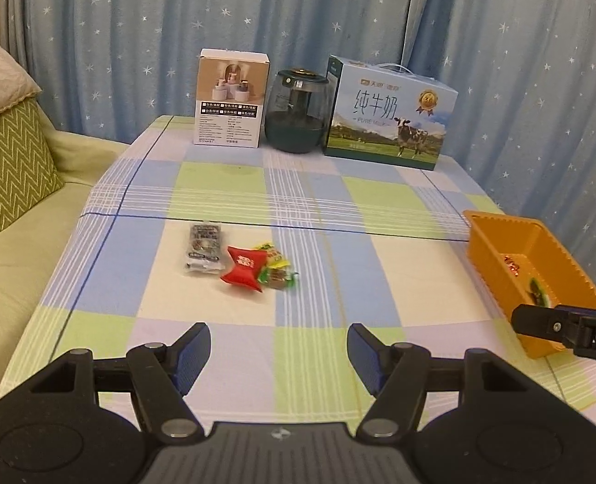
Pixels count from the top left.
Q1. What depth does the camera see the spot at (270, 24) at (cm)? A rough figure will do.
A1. 83

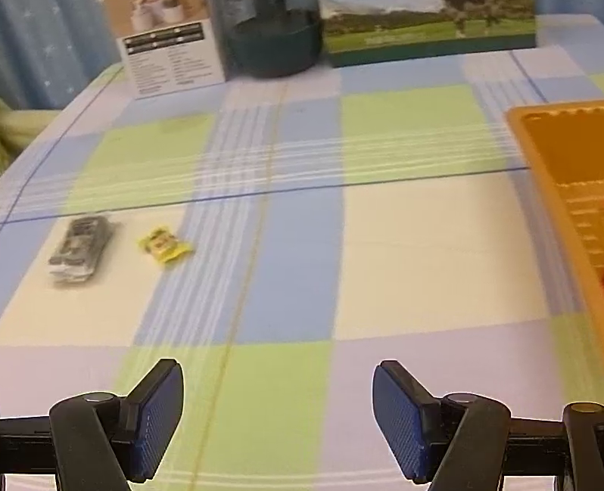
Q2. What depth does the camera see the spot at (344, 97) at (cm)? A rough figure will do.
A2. 64

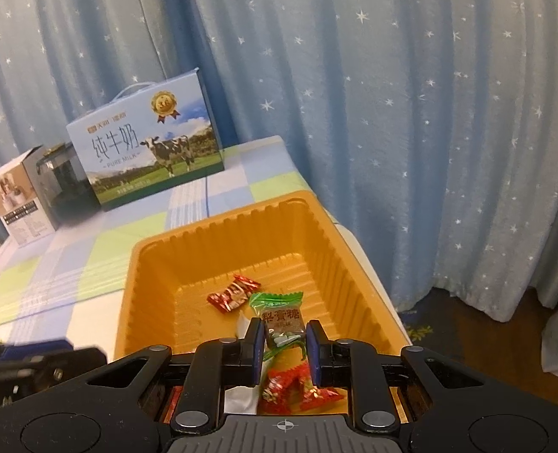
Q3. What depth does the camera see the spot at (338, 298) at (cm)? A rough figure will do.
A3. 28

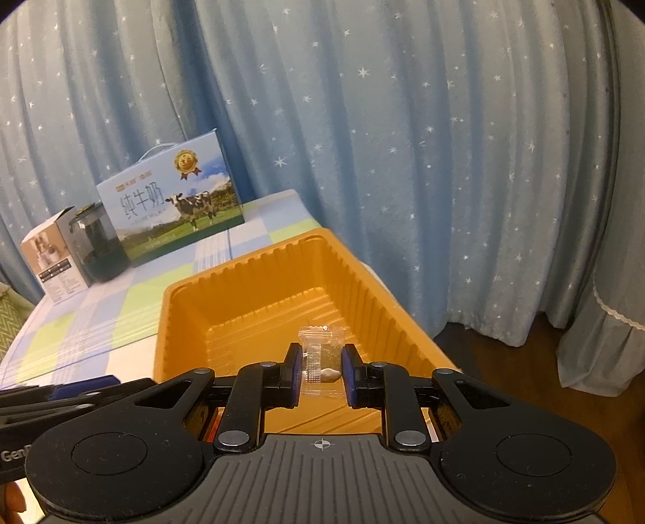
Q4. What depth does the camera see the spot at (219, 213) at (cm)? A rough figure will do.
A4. 59

